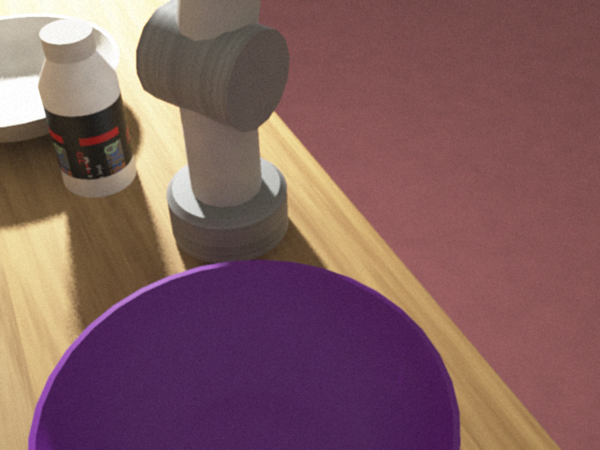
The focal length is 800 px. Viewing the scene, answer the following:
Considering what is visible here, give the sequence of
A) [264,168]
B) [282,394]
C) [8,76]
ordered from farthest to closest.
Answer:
[8,76] > [264,168] > [282,394]

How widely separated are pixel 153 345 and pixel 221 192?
10.0 cm

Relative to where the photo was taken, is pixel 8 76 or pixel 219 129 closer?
pixel 219 129

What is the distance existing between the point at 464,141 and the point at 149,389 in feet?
5.847

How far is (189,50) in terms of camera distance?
0.396 m

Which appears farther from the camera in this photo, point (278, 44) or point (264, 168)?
point (264, 168)

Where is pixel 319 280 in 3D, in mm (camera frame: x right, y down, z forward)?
(10, 28, 405)

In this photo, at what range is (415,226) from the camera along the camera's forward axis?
183.6 cm

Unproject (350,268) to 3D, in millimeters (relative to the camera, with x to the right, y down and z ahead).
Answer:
(30, 26, 471)

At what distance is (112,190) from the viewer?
1.717 feet

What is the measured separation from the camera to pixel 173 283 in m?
0.402

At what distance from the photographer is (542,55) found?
7.832 ft

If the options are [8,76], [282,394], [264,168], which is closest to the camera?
[282,394]

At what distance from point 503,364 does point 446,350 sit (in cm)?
117.6

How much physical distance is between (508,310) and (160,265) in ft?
4.209

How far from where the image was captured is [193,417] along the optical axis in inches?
15.41

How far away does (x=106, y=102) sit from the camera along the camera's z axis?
485 millimetres

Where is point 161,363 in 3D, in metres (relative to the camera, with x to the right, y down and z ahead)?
(-0.069, 0.069, 0.399)

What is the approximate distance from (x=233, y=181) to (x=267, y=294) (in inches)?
2.89

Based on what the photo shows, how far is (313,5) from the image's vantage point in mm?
2647

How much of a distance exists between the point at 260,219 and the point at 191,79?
0.315ft

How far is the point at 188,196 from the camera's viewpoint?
1.534 ft
